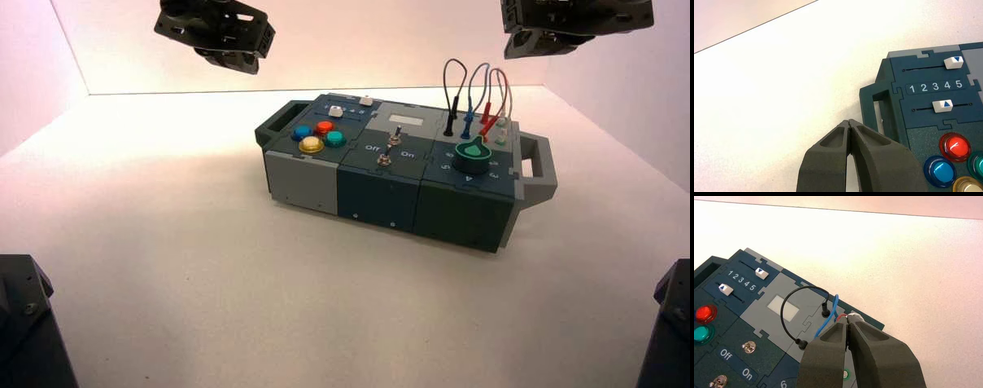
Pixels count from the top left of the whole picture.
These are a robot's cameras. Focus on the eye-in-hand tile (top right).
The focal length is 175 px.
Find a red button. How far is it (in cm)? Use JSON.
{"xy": [957, 146], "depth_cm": 18.8}
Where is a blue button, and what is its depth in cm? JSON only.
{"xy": [943, 172], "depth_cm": 18.1}
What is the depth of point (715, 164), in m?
0.288
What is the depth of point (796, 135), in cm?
29.8
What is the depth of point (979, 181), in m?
0.183
